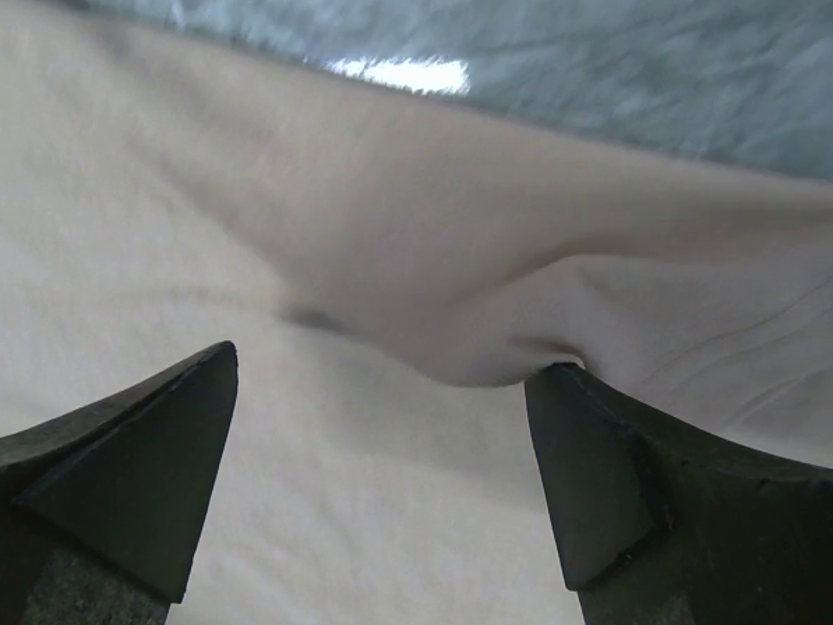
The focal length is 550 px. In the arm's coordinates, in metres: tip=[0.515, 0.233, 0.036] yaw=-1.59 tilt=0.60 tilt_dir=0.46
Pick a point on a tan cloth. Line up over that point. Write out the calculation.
Tan cloth: at (158, 196)
Spot straight below the gripper: (396, 332)
Offset right in the image ≈ -0.078 m
Offset up in the image ≈ 0.037 m
Image right, in the arm's axes = (cos(yaw), sin(yaw)) = (cos(-1.59), sin(-1.59)) = (-0.019, -1.000)
Image up, in the arm's axes = (-sin(yaw), cos(yaw)) = (1.000, -0.019)
Move = offset right · image right + offset up · image up = -0.078 · (-0.019, -1.000) + 0.037 · (1.000, -0.019) = (0.038, 0.077) m
Goal = tip + move = (0.515, 0.233) + (0.038, 0.077) = (0.553, 0.310) m
Length of the move = √(0.038² + 0.077²) = 0.086 m
Lined up before moving (within 0.02 m)? 0.086 ≥ 0.02, so no
